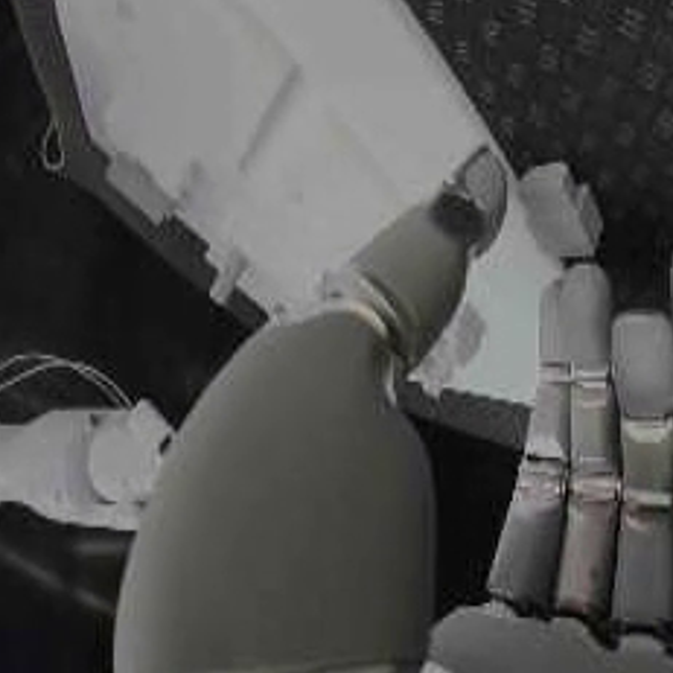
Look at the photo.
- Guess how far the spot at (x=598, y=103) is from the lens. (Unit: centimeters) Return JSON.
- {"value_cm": 8.3}
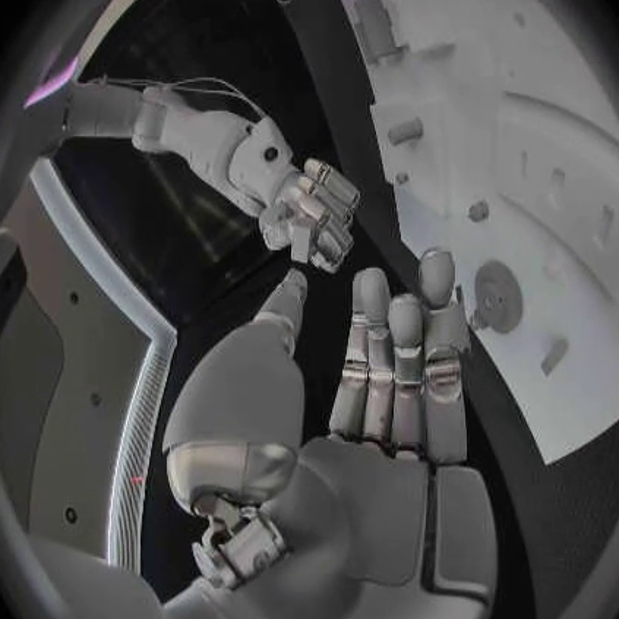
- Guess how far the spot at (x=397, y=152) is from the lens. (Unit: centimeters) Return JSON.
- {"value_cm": 23.3}
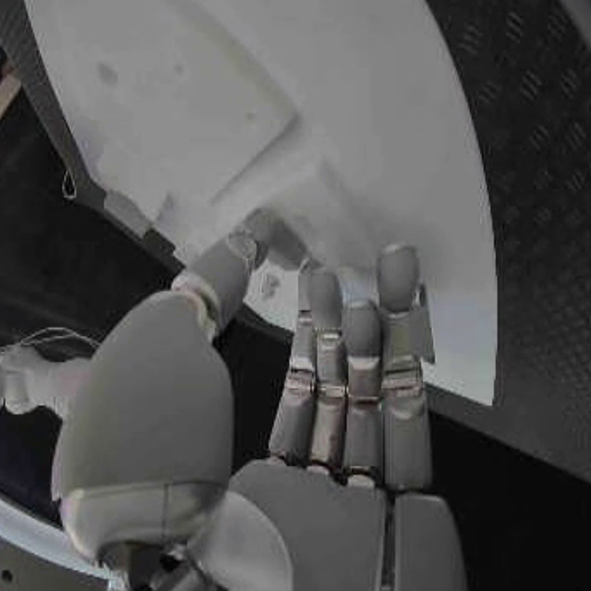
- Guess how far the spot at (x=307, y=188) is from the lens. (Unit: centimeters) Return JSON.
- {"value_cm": 9.5}
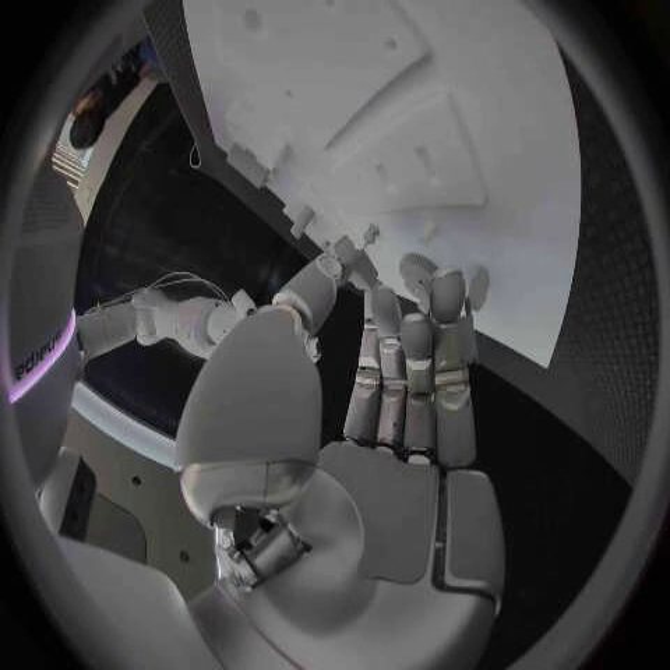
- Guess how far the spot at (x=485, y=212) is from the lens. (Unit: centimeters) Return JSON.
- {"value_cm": 8.2}
